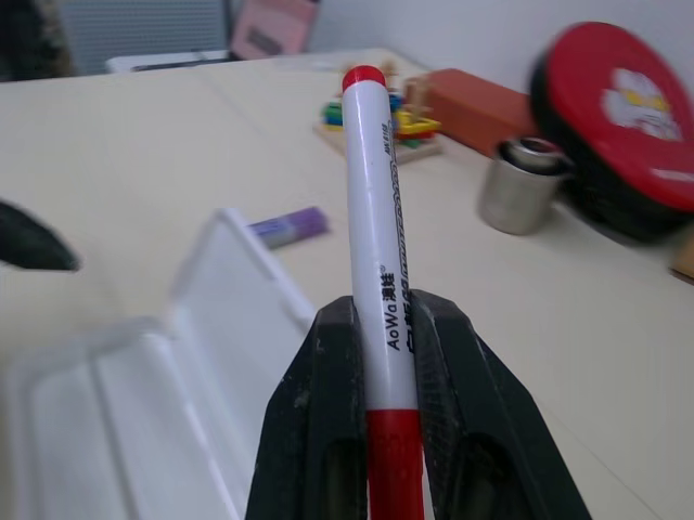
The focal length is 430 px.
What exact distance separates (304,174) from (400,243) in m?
0.381

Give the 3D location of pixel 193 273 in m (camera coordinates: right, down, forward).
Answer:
(-0.095, 0.007, 0.271)

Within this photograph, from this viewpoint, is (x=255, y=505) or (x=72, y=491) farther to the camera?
(x=72, y=491)

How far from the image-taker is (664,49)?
513 mm

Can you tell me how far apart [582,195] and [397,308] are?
42.9 cm

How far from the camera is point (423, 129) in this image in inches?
20.54

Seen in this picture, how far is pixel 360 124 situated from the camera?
11.4cm

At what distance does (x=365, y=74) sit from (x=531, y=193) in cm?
32.4

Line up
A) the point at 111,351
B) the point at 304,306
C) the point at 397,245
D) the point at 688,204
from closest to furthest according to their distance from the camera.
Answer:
the point at 397,245, the point at 304,306, the point at 111,351, the point at 688,204

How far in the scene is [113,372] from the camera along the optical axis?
0.844 ft

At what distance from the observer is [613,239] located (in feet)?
1.497

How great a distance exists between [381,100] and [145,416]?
0.216 meters

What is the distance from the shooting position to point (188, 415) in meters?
0.242

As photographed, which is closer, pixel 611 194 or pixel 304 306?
pixel 304 306

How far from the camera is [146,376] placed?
0.845 ft

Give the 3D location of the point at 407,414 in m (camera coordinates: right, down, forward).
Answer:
(0.012, 0.029, 0.082)

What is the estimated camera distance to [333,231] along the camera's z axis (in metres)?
0.395
